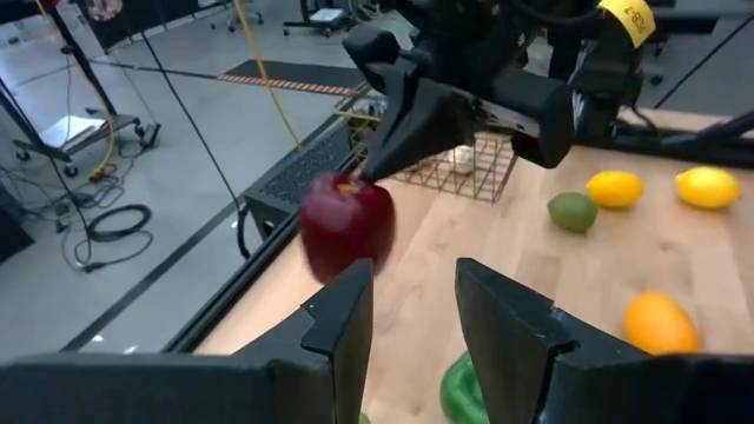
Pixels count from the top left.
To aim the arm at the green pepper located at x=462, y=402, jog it 2 in right and 7 in down.
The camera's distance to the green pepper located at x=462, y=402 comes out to 11 in.
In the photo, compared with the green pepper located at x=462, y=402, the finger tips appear higher.
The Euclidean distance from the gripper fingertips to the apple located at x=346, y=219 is 5 in.
